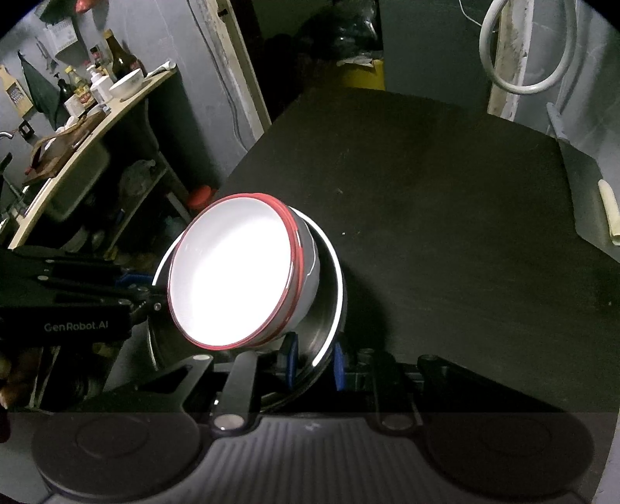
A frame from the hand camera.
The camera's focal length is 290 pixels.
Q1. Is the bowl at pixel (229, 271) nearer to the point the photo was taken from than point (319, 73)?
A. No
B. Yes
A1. B

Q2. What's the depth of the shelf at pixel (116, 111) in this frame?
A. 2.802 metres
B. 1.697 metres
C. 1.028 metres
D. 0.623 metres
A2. D

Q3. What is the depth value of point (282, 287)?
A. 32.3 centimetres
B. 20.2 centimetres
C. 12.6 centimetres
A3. C

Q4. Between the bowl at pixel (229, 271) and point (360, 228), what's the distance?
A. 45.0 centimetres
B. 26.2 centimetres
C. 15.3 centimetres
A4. C

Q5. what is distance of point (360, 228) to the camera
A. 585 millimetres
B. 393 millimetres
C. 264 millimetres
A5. C

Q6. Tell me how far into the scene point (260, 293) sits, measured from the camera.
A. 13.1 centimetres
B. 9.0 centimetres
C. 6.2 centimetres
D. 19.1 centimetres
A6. A

